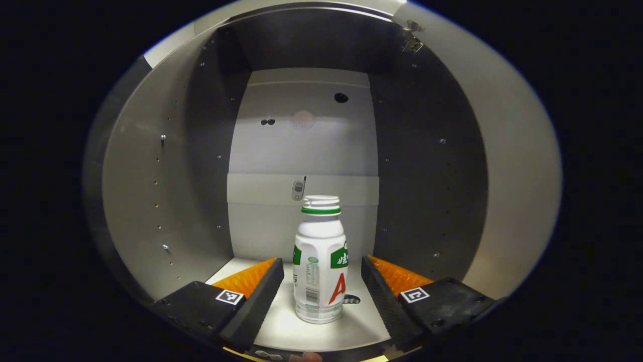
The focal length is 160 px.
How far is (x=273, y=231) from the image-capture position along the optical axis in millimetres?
302

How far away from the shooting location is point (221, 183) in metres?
0.279

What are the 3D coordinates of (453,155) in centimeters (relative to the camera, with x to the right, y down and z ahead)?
(14.3, -3.3, 12.5)

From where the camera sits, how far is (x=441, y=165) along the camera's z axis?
14.6cm

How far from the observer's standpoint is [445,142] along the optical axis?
137mm

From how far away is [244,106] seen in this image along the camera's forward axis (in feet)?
1.011

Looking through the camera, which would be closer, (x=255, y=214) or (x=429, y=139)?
(x=429, y=139)

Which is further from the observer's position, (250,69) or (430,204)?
(250,69)

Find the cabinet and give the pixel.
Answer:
(150, 201)

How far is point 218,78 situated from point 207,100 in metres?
0.066

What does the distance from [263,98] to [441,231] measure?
0.436 metres

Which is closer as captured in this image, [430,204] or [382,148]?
[430,204]

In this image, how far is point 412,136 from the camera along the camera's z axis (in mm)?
204

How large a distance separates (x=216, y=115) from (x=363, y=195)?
347mm

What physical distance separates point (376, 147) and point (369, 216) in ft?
0.577

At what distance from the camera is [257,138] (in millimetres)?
309

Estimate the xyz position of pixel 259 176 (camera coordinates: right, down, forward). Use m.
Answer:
(-0.120, -0.015, 0.304)

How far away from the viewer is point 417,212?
0.633ft
